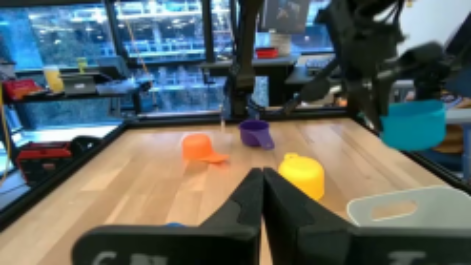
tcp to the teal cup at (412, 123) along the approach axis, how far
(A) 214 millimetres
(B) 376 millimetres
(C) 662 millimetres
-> A
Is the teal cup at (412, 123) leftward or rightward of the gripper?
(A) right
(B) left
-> A
